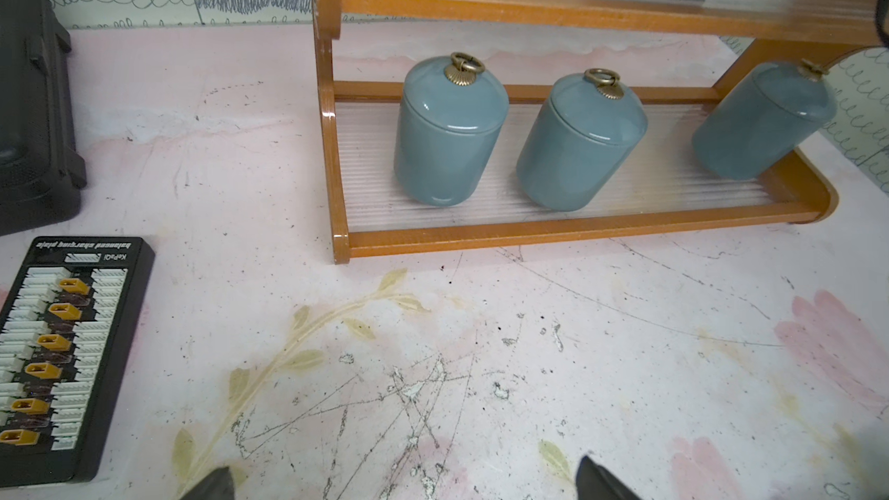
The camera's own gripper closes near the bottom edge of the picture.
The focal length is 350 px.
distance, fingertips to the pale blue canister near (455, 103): 214 mm.
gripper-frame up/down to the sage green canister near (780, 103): 83 mm up.
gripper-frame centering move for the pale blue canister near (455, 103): 31 mm right, then 84 mm up.
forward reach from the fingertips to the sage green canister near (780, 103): 278 mm.
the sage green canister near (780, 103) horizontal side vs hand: Right.
